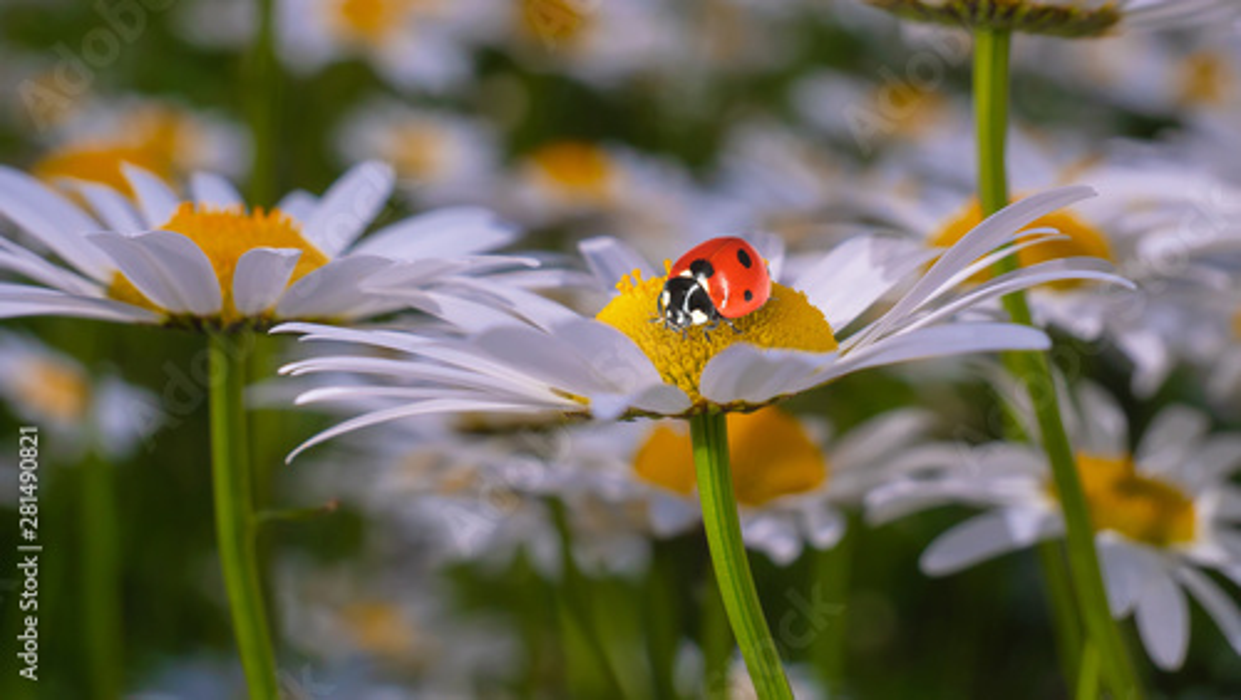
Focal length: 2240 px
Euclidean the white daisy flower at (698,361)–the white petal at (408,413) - 0.020 m
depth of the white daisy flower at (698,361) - 0.144 m
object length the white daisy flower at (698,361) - 0.051 m
